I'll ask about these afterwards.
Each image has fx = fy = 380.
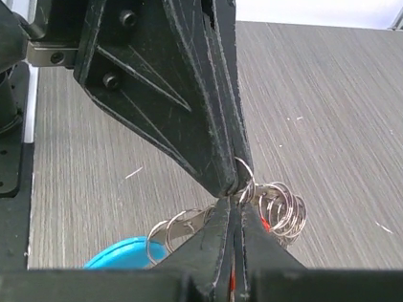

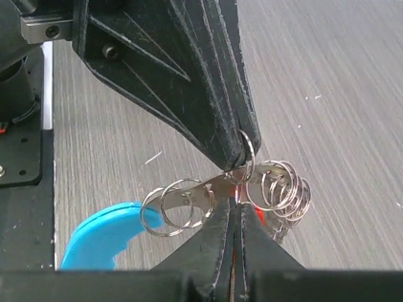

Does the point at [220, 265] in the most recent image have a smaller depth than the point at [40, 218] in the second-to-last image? Yes.
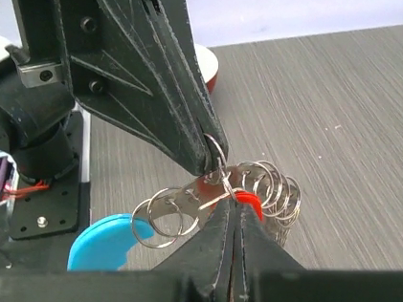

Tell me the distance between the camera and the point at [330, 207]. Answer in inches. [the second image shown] 15.6in.
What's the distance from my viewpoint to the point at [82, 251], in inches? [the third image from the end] 13.7in.
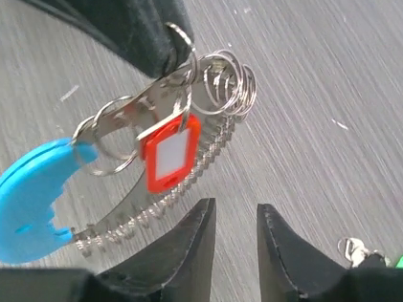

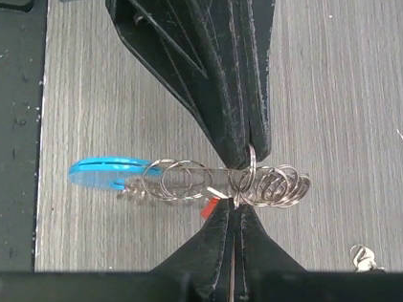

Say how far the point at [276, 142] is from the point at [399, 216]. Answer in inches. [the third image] 7.0in.
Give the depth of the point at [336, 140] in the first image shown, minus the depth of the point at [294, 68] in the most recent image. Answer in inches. 4.2in.
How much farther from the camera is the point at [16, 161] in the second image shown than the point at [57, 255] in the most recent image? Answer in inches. 2.9in.
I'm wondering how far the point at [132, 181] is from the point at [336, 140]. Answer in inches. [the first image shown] 10.8in.
